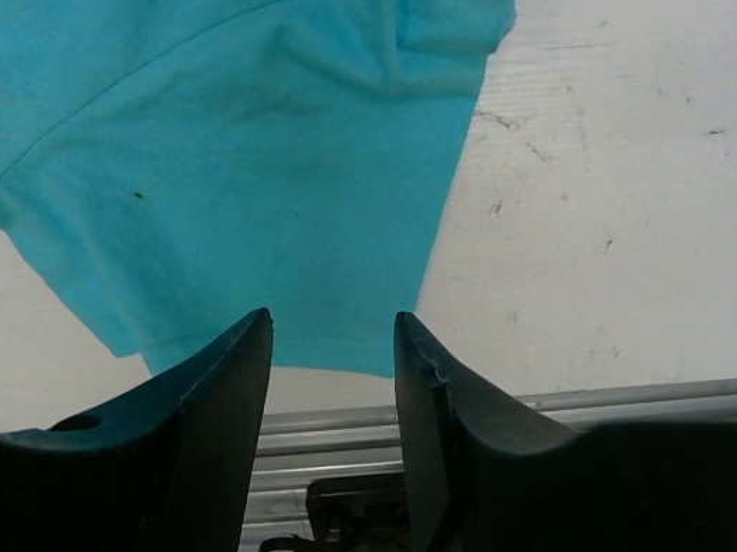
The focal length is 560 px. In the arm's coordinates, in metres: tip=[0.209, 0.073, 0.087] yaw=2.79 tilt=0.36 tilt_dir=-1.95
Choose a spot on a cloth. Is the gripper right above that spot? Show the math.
Cloth: pixel (205, 114)
Spot straight below the gripper: (338, 206)
Offset right in the picture ≈ -0.046 m
Offset up in the picture ≈ 0.038 m
Picture right, in the arm's axes = (cos(yaw), sin(yaw)) = (cos(2.79), sin(2.79)) = (-0.939, 0.344)
Picture up, in the arm's axes = (-sin(yaw), cos(yaw)) = (-0.344, -0.939)
Move = offset right · picture right + offset up · picture up = -0.046 · (-0.939, 0.344) + 0.038 · (-0.344, -0.939) = (0.030, -0.052) m
Goal = tip + move = (0.209, 0.073) + (0.030, -0.052) = (0.239, 0.021) m
Length of the move = √(0.030² + (-0.052)²) = 0.060 m
Lined up (within 0.02 m)? 0.060 ≥ 0.02, so no
